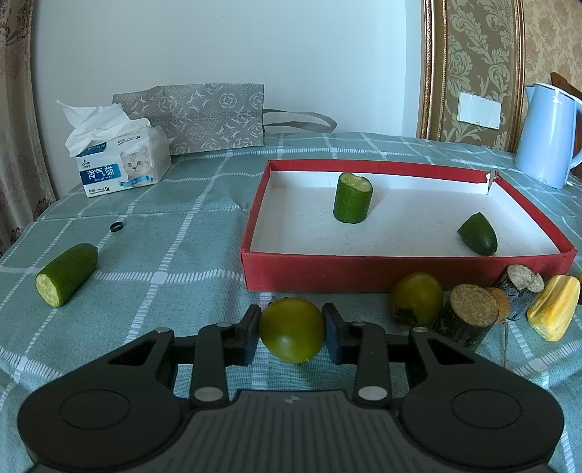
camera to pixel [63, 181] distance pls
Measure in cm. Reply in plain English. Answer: The distance between the lens and pixel [63, 181] is 78.2 centimeters.
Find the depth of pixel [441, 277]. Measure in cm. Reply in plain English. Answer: The z-distance from the camera to pixel [441, 277] is 17.2 centimeters.
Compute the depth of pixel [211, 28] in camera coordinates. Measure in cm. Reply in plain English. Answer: The distance from the camera to pixel [211, 28] comes out to 59.3 centimeters.
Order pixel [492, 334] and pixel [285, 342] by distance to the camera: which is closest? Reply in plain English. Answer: Of pixel [492, 334] and pixel [285, 342], the lower depth value goes to pixel [285, 342].
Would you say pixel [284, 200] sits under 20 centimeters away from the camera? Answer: No.
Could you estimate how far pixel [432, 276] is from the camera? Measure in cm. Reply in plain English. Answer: From the lens, pixel [432, 276] is about 17.1 centimeters away.
